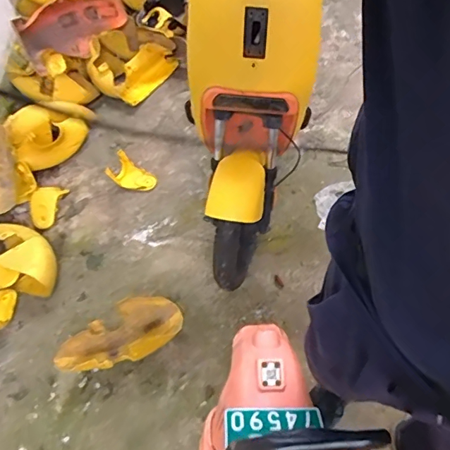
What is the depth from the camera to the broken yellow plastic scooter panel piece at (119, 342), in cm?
135.0
